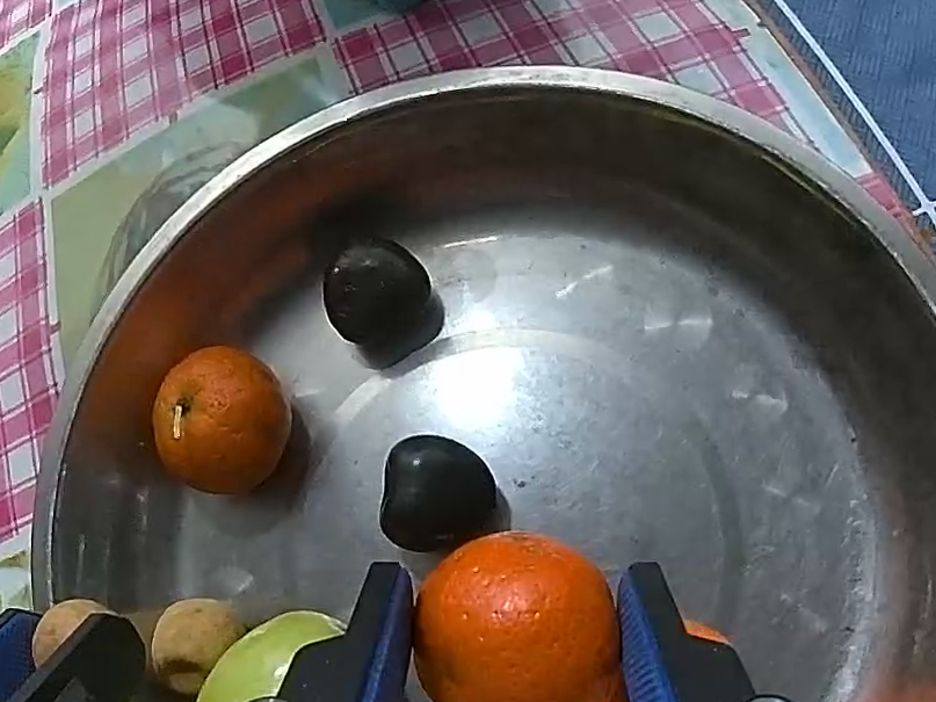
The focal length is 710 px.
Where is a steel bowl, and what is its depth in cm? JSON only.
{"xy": [699, 360], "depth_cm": 17.3}
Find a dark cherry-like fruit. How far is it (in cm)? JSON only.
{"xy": [436, 485], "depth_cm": 15.3}
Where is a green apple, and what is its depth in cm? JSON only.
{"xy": [255, 664], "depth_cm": 13.7}
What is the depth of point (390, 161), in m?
0.18
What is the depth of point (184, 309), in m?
0.17
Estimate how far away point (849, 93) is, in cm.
19.1
